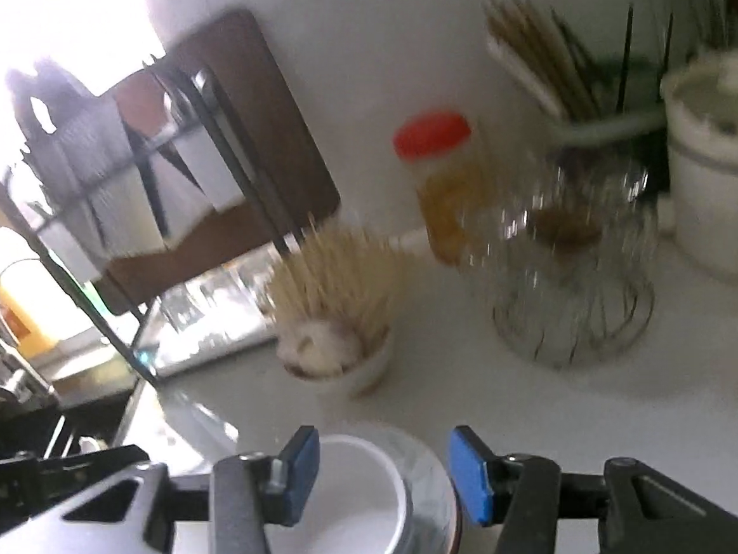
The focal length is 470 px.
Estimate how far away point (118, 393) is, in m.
0.676
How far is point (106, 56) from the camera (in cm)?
48.6
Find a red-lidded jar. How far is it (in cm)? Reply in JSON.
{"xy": [436, 145], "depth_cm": 49.6}
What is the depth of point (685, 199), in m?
0.392
